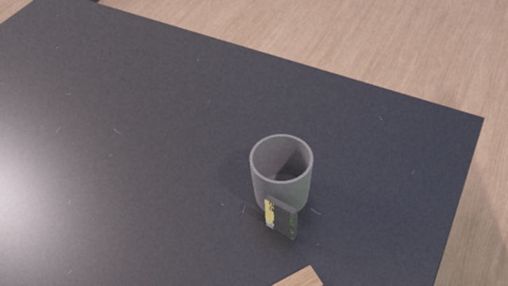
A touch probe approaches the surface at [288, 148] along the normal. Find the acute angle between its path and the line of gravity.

88 deg.

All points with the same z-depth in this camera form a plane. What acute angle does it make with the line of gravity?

49 deg.

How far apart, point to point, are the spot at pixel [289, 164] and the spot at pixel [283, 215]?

0.108 metres.

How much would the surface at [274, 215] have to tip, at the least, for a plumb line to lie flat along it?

0 deg.

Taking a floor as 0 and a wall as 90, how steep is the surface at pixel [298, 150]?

88 deg.

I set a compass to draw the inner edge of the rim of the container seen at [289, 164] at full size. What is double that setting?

0.080 metres.

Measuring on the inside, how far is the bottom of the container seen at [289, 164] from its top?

0.083 metres.

